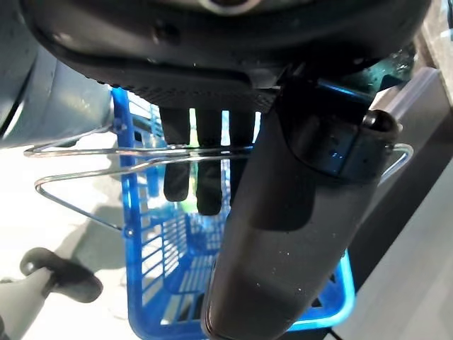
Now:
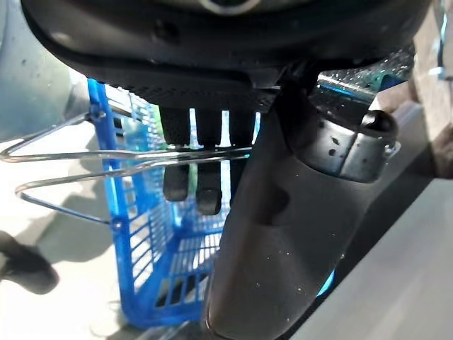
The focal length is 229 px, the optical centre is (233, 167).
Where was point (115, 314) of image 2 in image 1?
hidden
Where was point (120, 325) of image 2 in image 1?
hidden
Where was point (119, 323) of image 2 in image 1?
hidden
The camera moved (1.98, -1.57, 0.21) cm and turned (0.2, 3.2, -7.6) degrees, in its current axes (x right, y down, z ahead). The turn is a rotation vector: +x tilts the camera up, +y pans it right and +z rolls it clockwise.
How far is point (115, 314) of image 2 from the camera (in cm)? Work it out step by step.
Same point in image 1: hidden, so can't triangulate
Depth ≈ 55.8 cm
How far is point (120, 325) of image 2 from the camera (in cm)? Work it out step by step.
Same point in image 1: hidden, so can't triangulate
Depth ≈ 56.3 cm
